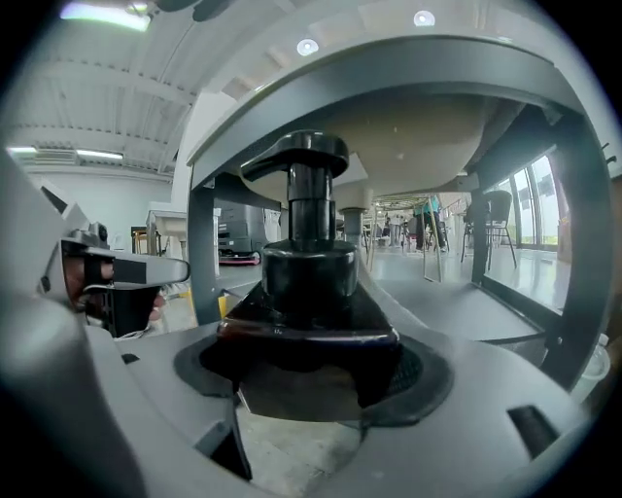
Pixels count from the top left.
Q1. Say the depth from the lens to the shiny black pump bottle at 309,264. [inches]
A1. 3 inches

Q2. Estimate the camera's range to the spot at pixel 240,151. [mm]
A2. 173 millimeters

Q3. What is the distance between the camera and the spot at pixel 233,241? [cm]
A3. 141 centimeters

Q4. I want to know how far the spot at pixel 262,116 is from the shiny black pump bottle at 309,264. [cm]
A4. 20 centimeters

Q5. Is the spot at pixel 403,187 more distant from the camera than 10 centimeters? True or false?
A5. True

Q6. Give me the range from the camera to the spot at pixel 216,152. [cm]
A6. 21 centimeters

